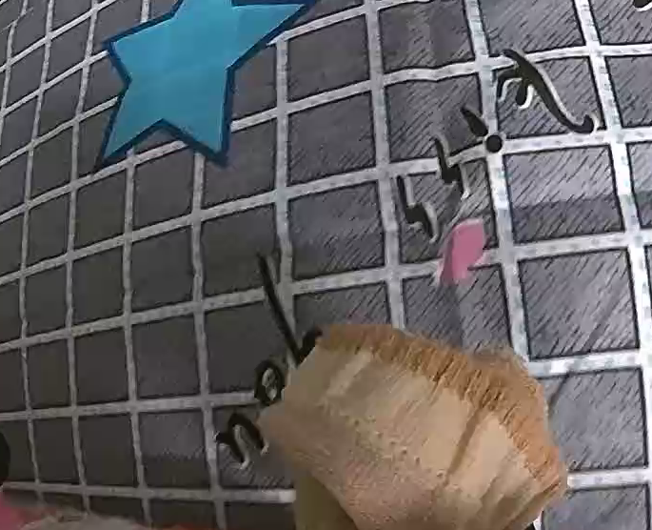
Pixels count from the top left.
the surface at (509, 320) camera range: 187 millimeters
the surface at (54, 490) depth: 271 millimeters
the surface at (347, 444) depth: 86 millimeters
